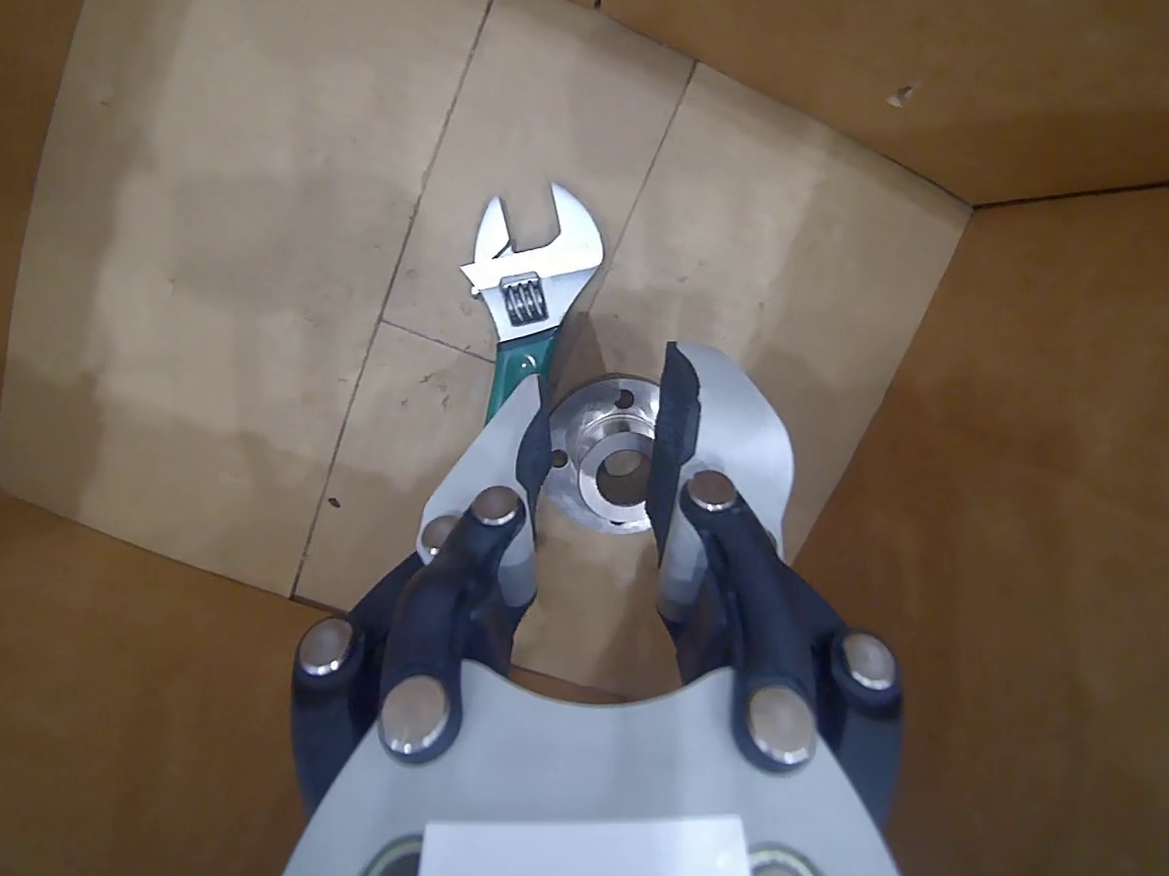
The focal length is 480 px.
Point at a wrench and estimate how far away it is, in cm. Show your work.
Pixel: (530, 292)
Opposite edges: (464, 274), (563, 320)
Span in the image = sqrt((563 - 464)^2 + (320 - 274)^2) = 109 px
Physical span: about 3.2 cm
Depth = focal length * physical span / span in the image = 480 * 3.2 / 109 = 14.1 cm
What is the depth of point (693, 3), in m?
0.115
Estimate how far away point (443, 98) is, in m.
0.140
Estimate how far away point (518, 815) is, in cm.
4.8
